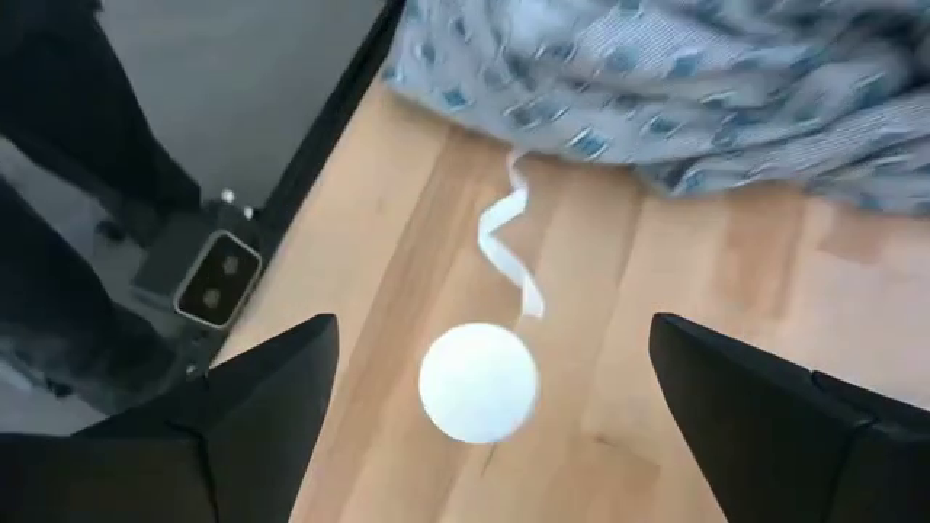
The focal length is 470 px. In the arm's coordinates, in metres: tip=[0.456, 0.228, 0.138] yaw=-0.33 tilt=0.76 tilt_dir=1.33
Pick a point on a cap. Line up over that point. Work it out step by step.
Cap: at (477, 381)
Spot straight below the gripper: (509, 397)
Error right in the image ≈ -0.013 m
Error up in the image ≈ 0.007 m
Image right, in the arm's axes = (cos(yaw), sin(yaw)) = (cos(-0.33), sin(-0.33)) = (0.946, -0.324)
Image up, in the arm's axes = (-sin(yaw), cos(yaw)) = (0.324, 0.946)
Move = error right × image right + error up × image up = -0.013 × (0.946, -0.324) + 0.007 × (0.324, 0.946) = (-0.010, 0.011) m
New position = tip + move = (0.456, 0.228) + (-0.010, 0.011) = (0.446, 0.239) m
Distance to move = √((-0.010)² + 0.011²) = 0.015 m
Lined up already (within 0.02 m)? 0.015 < 0.02, so yes
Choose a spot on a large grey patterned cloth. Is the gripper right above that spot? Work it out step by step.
Large grey patterned cloth: at (656, 87)
Spot straight below the gripper: (509, 397)
Error right in the image ≈ 0.078 m
Error up in the image ≈ 0.146 m
Image right, in the arm's axes = (cos(yaw), sin(yaw)) = (cos(-0.33), sin(-0.33)) = (0.946, -0.324)
Image up, in the arm's axes = (-sin(yaw), cos(yaw)) = (0.324, 0.946)
Move = error right × image right + error up × image up = 0.078 × (0.946, -0.324) + 0.146 × (0.324, 0.946) = (0.121, 0.113) m
New position = tip + move = (0.456, 0.228) + (0.121, 0.113) = (0.577, 0.341) m
Distance to move = √(0.121² + 0.113²) = 0.166 m
Lined up (within 0.02 m)? 0.166 ≥ 0.02, so no
